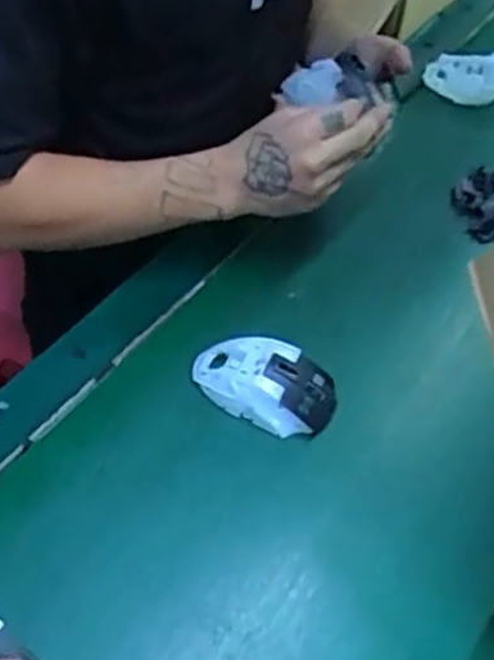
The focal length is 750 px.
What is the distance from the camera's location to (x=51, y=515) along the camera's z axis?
1.734ft

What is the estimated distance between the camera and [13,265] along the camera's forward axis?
2.996ft

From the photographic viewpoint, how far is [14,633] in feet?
1.527

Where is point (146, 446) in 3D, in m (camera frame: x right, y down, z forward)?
(-0.079, 0.092, 0.580)

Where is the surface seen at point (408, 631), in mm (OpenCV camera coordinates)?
(110, 205, 496)

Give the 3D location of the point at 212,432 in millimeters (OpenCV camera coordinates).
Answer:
(-28, 82, 594)

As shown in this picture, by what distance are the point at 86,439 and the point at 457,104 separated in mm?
630

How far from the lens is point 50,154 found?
1.978ft

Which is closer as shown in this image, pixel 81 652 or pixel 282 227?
pixel 81 652

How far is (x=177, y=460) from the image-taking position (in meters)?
0.575

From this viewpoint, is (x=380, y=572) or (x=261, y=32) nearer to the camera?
(x=380, y=572)

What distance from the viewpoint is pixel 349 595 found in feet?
1.683

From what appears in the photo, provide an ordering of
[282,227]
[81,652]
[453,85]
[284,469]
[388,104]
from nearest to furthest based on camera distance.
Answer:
1. [81,652]
2. [284,469]
3. [388,104]
4. [282,227]
5. [453,85]

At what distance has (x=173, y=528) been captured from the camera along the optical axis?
0.539 meters

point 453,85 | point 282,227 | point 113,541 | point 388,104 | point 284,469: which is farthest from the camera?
point 453,85

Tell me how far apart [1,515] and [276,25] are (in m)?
0.486

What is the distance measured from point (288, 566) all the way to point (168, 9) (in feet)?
1.439

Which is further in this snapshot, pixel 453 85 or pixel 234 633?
pixel 453 85

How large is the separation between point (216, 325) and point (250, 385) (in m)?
0.101

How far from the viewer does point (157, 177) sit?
0.621 metres

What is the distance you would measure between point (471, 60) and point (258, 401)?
0.542 meters

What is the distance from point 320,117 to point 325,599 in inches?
14.17

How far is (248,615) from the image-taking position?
0.493m
